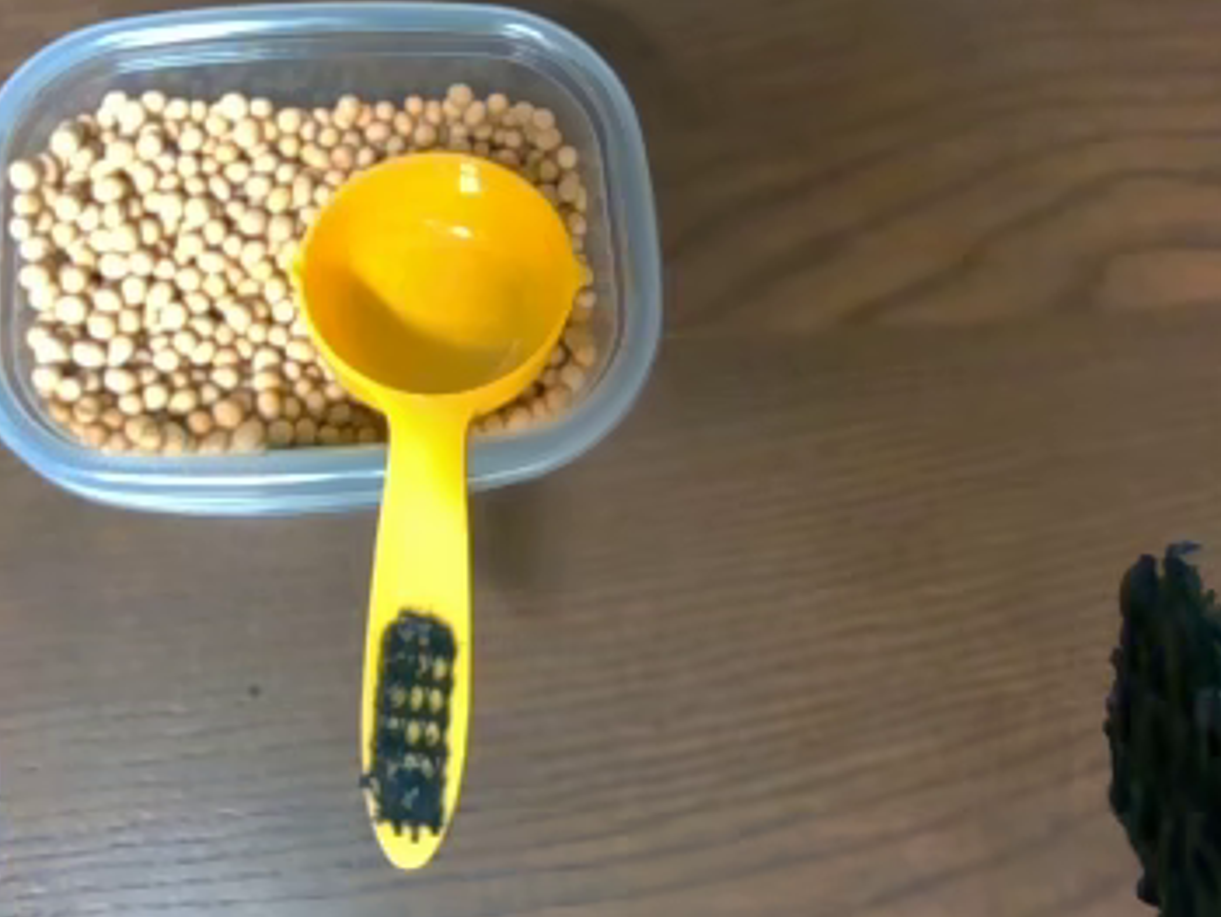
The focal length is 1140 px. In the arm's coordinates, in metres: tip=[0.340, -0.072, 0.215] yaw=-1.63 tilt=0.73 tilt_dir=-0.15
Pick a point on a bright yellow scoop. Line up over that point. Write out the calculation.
Bright yellow scoop: at (434, 273)
Where the gripper would land: (452, 697)
Offset right in the image ≈ -0.006 m
Offset up in the image ≈ 0.098 m
Image right, in the arm's axes = (cos(yaw), sin(yaw)) = (cos(-1.63), sin(-1.63)) = (-0.059, -0.998)
Image up, in the arm's axes = (-sin(yaw), cos(yaw)) = (0.998, -0.059)
Move = offset right * image right + offset up * image up = -0.006 * (-0.059, -0.998) + 0.098 * (0.998, -0.059) = (0.098, 0.000) m
New position = tip + move = (0.340, -0.072) + (0.098, 0.000) = (0.438, -0.072) m
Distance to move = sqrt(0.098^2 + 0.000^2) = 0.098 m
Lined up before moving (within 0.02 m)? 0.098 >= 0.02, so no
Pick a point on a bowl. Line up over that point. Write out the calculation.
Bowl: at (319, 50)
Where the gripper would land: (452, 697)
Offset right in the image ≈ -0.036 m
Offset up in the image ≈ 0.153 m
Image right, in the arm's axes = (cos(yaw), sin(yaw)) = (cos(-1.63), sin(-1.63)) = (-0.059, -0.998)
Image up, in the arm's axes = (-sin(yaw), cos(yaw)) = (0.998, -0.059)
Move = offset right * image right + offset up * image up = -0.036 * (-0.059, -0.998) + 0.153 * (0.998, -0.059) = (0.155, 0.027) m
New position = tip + move = (0.340, -0.072) + (0.155, 0.027) = (0.495, -0.045) m
Distance to move = sqrt(0.155^2 + 0.027^2) = 0.157 m
Lined up before moving (within 0.02 m)? 0.157 >= 0.02, so no
